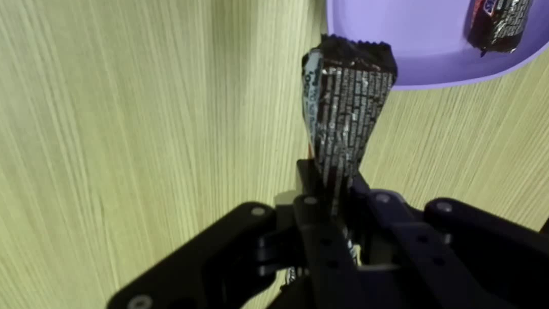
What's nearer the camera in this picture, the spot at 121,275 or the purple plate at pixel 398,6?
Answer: The purple plate at pixel 398,6
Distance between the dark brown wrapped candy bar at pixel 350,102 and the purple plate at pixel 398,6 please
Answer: Around 7.3 in
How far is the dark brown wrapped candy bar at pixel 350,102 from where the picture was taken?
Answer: Around 5.1 in
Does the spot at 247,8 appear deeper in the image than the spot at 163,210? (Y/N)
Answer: N
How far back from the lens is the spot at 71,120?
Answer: Around 11.5 in
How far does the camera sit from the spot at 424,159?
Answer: Around 14.8 in
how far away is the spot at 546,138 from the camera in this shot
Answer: Around 15.0 in
